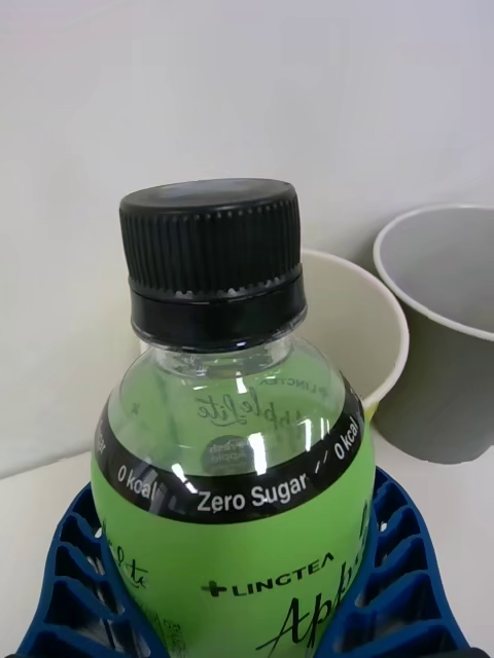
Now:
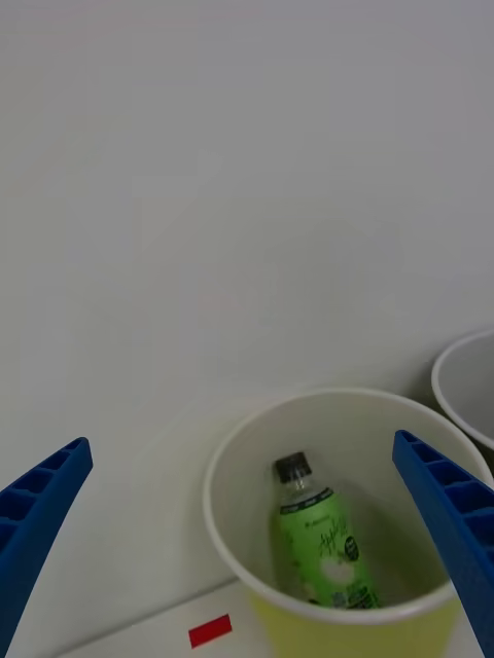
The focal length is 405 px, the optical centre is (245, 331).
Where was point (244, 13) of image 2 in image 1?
out of view
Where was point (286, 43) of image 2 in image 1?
out of view
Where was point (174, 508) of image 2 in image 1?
[115, 365]
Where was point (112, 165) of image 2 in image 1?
out of view
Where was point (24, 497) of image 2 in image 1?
on the gripper
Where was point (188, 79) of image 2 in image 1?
out of view
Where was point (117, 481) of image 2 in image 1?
[56, 336]
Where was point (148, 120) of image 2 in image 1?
out of view
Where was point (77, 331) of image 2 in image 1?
out of view
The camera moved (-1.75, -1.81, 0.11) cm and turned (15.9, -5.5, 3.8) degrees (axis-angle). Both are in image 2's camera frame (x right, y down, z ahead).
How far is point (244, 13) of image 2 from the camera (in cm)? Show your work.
Same point in image 1: out of view, so can't triangulate
Estimated depth ≈ 28.2 cm
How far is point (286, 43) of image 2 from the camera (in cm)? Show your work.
Same point in image 1: out of view, so can't triangulate
Estimated depth ≈ 29.5 cm
